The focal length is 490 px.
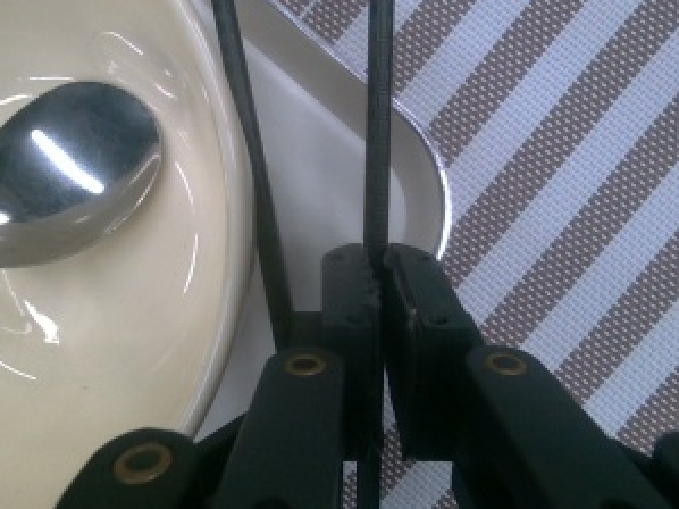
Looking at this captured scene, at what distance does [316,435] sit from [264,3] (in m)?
0.103

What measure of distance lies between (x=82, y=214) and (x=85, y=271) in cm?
2.2

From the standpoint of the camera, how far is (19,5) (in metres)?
0.100

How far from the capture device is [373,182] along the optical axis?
0.319 feet

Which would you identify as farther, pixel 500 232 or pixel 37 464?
pixel 500 232

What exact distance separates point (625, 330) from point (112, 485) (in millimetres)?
128

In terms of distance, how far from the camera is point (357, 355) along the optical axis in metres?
0.078

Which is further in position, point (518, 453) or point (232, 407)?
point (232, 407)

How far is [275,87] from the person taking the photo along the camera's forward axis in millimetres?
132

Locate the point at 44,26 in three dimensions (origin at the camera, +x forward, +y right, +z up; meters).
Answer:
(0.104, -0.064, 0.050)

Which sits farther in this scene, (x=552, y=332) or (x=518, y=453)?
(x=552, y=332)

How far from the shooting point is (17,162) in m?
0.107

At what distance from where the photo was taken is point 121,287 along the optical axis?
0.125 m

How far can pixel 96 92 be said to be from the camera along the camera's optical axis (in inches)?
4.48

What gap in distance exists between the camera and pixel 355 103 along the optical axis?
0.124 metres

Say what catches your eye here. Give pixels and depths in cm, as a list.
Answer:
- bowl (89, 385): 12.3 cm

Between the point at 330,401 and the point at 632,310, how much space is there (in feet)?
0.342

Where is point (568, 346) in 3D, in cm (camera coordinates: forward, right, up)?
(13.3, 6.1, -2.5)
